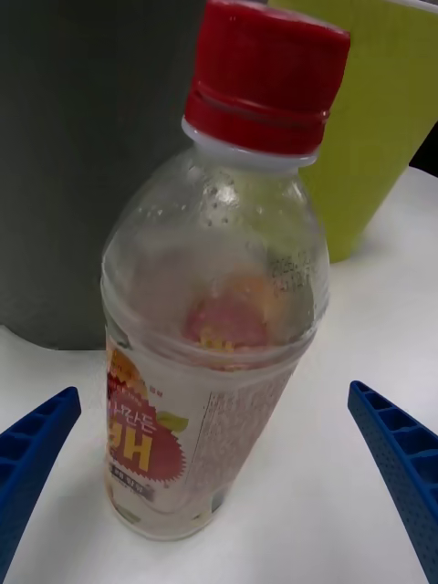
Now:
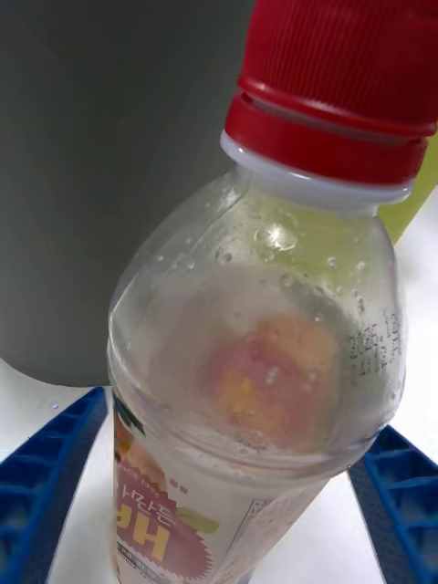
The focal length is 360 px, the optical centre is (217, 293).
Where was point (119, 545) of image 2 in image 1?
[112, 467]
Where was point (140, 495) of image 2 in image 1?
[128, 409]
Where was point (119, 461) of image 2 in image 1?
[110, 382]
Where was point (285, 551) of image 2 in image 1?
[255, 483]
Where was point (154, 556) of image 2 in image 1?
[141, 467]
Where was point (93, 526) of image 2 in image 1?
[89, 465]
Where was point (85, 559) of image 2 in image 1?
[83, 491]
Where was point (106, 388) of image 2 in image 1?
[97, 354]
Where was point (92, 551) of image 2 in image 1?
[89, 485]
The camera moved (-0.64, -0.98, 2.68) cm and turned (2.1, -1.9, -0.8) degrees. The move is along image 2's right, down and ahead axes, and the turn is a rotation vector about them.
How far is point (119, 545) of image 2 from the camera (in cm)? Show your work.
Same point in image 1: (112, 467)
Lens distortion: small
With the camera's turn undone = (112, 467) rotated by (-2.1, 1.9, 0.8) degrees = (120, 480)
Shift in y = 480 − 545 = -65 px
Pixels from centre = 480 − 293 = 187 px
Depth = (focal length × move down − pixels from centre × move ahead) / shift = (360 × (-0.98) − 187 × 2.68) / (-65) = (-352.8 − 501.16) / (-65) = -853.96 / (-65) = 13.1 cm
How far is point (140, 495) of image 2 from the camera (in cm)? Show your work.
Same point in image 1: (128, 409)
Lens distortion: small
With the camera's turn undone = (128, 409) rotated by (-2.1, 1.9, 0.8) degrees = (138, 422)
Shift in y = 422 − 495 = -73 px
Pixels from centre = 422 − 293 = 129 px
Depth = (focal length × move down − pixels from centre × move ahead) / shift = (360 × (-0.98) − 129 × 2.68) / (-73) = (-352.8 − 345.72) / (-73) = -698.52 / (-73) = 9.6 cm
